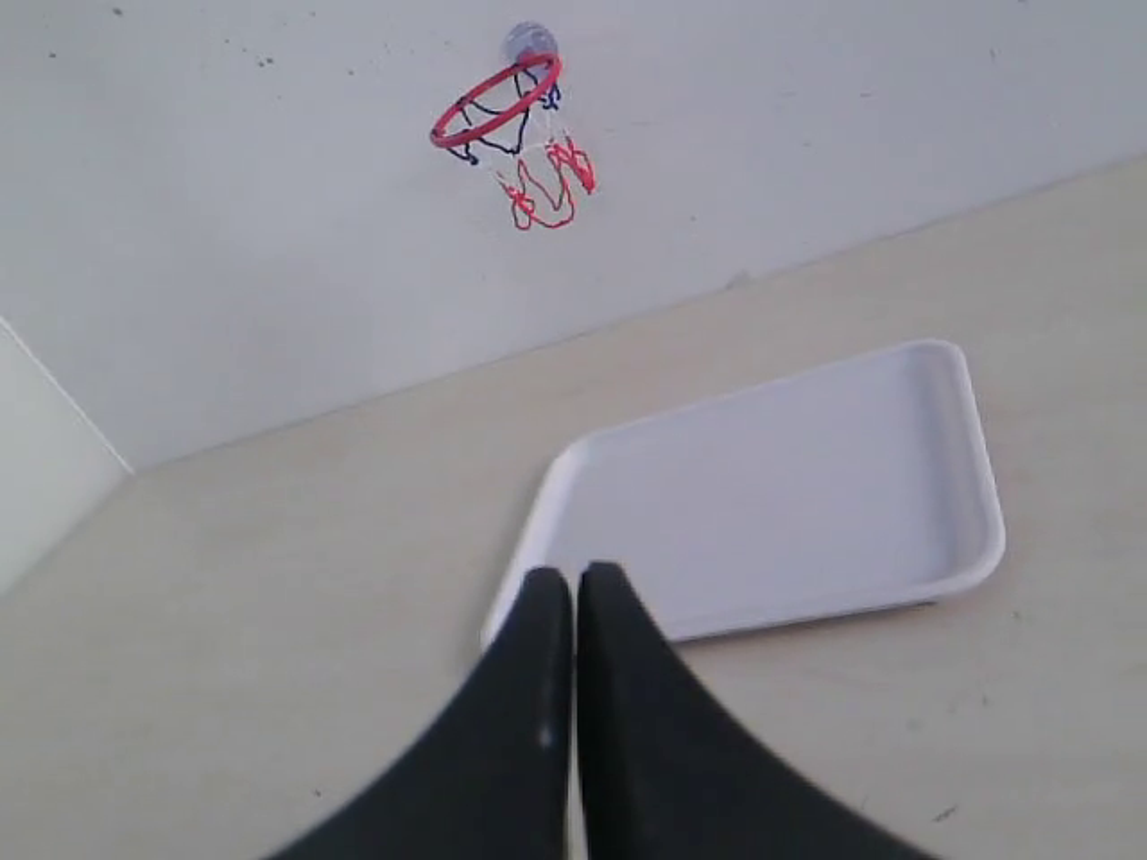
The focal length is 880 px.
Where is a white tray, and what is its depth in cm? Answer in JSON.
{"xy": [830, 491], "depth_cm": 45.4}
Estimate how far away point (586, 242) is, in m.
0.737
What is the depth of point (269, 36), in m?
0.708
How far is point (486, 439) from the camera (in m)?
0.713
